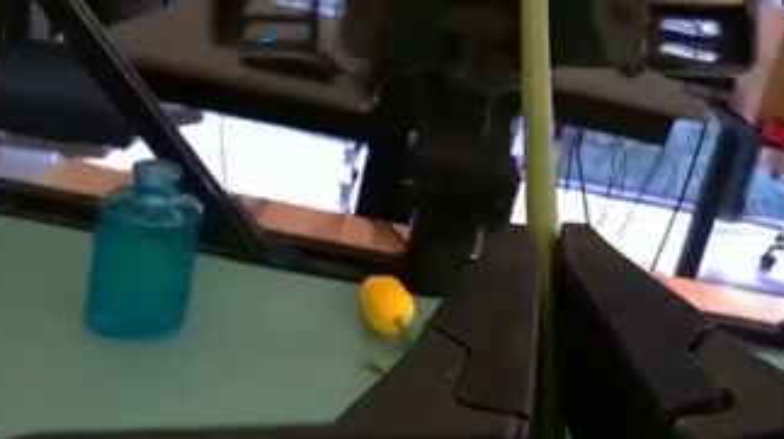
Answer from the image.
I'm curious how wide the blue vase is.
A) 5.9 cm
B) 27.2 cm
C) 12.7 cm
Answer:
A) 5.9 cm
How long is the blue vase?
A) 11.0 cm
B) 6.9 cm
Answer:
A) 11.0 cm
